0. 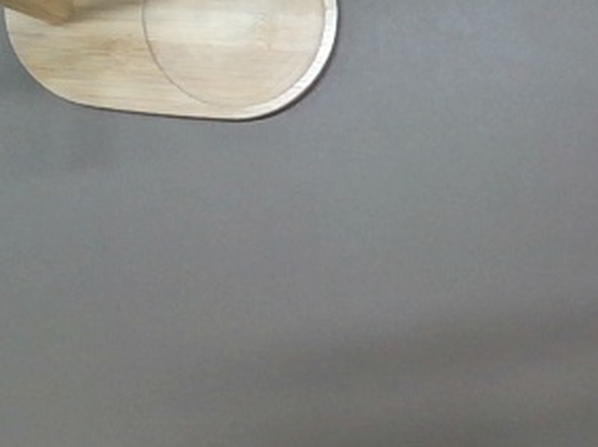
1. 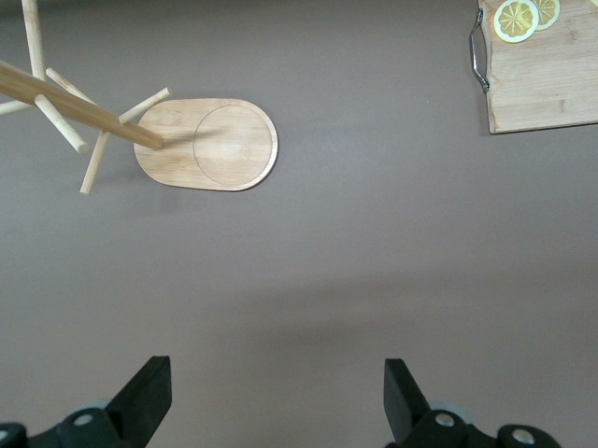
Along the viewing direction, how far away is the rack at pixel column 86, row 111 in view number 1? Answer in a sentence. The rack at pixel column 86, row 111 in view number 1 lies at roughly 36 centimetres from the camera.
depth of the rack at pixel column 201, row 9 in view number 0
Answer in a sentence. The camera's distance to the rack at pixel column 201, row 9 in view number 0 comes out to 55 centimetres.
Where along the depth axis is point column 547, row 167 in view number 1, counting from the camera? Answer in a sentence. From where the picture was taken, point column 547, row 167 in view number 1 is about 53 centimetres away.
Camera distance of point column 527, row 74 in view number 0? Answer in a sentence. The camera sees point column 527, row 74 in view number 0 at a depth of 52 centimetres.
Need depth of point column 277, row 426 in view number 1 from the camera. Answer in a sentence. The distance from the camera to point column 277, row 426 in view number 1 is 57 centimetres.
